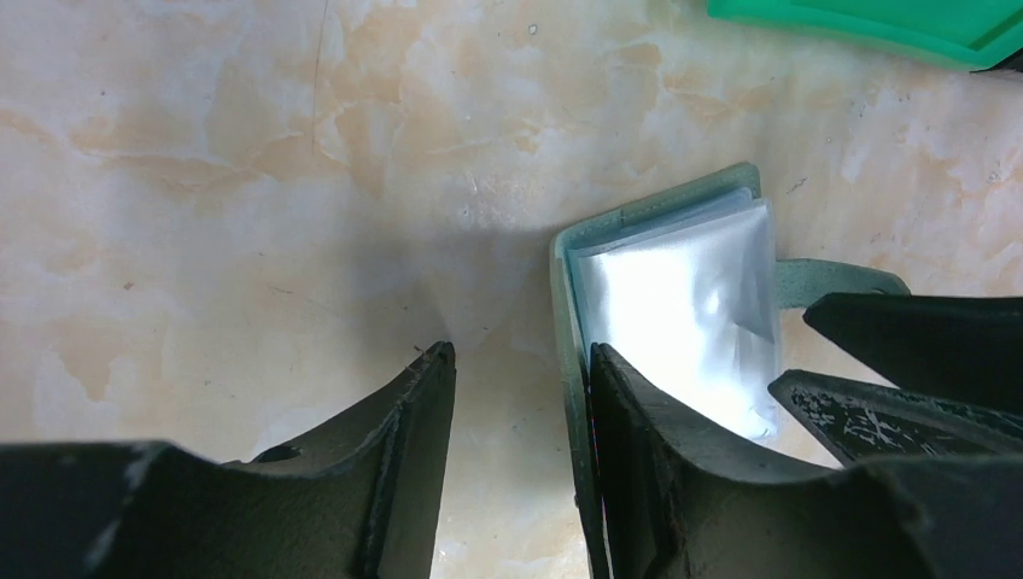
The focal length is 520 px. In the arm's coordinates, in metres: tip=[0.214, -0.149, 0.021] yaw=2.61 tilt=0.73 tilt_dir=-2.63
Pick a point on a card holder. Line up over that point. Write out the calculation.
Card holder: at (676, 272)
Where the gripper would land: (503, 343)
Offset right in the picture ~ 0.056 m
Offset up in the picture ~ 0.020 m
Picture right, in the arm's axes = (cos(yaw), sin(yaw)) = (cos(2.61), sin(2.61)) = (-0.862, 0.507)
Picture up, in the arm's axes = (-sin(yaw), cos(yaw)) = (-0.507, -0.862)
Move = offset right * picture right + offset up * picture up = 0.056 * (-0.862, 0.507) + 0.020 * (-0.507, -0.862) = (-0.058, 0.011) m
New position = tip + move = (0.214, -0.149) + (-0.058, 0.011) = (0.156, -0.138) m
Length of the move = sqrt((-0.058)**2 + 0.011**2) = 0.059 m
Lined up already (within 0.02 m)? 0.059 >= 0.02, so no
